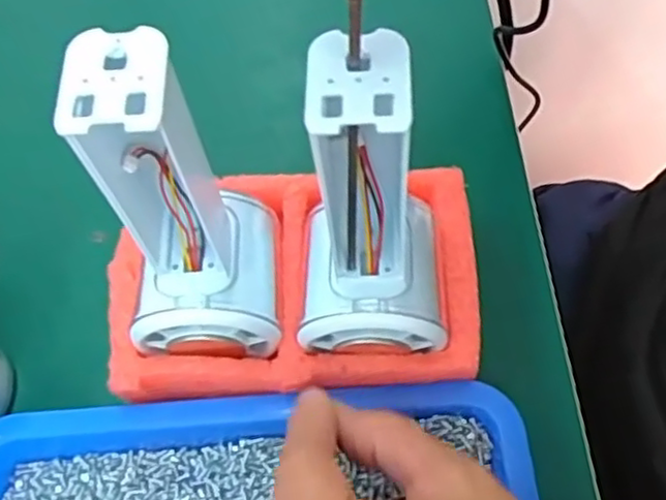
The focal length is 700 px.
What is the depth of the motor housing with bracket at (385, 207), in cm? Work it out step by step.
Edges: (375, 30), (375, 344)
Real size: about 10.0 cm
Size in the image = 344 - 30 = 314 px
Distance = focal length * real size / size in the image = 700 * 10.0 / 314 = 22.3 cm
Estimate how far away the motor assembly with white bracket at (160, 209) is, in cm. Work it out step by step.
Edges: (112, 32), (229, 354)
Real size: about 11.2 cm
Size in the image = sqrt((229 - 112)^2 + (354 - 32)^2) = 343 px
Distance = focal length * real size / size in the image = 700 * 11.2 / 343 = 22.9 cm
